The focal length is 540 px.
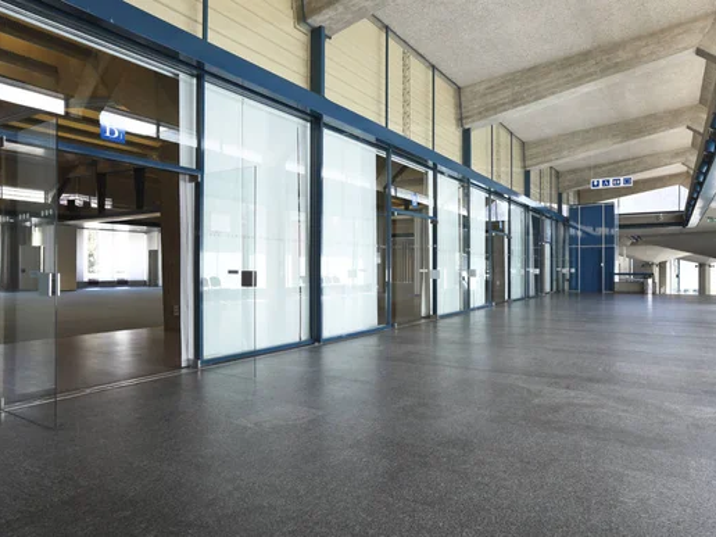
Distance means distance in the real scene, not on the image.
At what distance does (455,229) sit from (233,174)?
8.79 meters

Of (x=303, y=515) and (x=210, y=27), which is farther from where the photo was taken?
(x=210, y=27)

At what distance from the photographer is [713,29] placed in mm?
11767

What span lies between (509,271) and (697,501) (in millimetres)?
17756

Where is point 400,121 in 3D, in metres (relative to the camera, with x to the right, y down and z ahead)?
(0.89, -3.12, 11.54)

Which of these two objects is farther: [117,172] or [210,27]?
[117,172]

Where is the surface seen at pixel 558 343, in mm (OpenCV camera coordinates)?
(3291, 1233, 9066)

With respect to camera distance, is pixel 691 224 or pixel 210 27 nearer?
pixel 210 27

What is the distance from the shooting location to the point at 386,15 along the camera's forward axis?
10.6 metres

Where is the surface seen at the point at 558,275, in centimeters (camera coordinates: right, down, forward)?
(1035, 36, 2850)

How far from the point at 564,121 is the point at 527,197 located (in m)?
3.31

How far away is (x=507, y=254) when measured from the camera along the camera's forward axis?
64.5 ft

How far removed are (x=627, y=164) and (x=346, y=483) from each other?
26935 mm

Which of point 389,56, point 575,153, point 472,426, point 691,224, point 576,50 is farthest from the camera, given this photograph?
point 691,224

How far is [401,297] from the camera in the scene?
2212 centimetres

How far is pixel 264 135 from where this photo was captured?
25.5ft

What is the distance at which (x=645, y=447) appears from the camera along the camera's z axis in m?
3.78

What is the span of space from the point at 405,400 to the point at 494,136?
14.7 meters

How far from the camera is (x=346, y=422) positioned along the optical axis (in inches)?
168

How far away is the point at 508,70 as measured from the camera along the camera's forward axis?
13.7m

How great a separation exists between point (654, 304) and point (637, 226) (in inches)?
661

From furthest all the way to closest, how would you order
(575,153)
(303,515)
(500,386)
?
(575,153)
(500,386)
(303,515)

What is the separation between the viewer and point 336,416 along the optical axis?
4422 millimetres
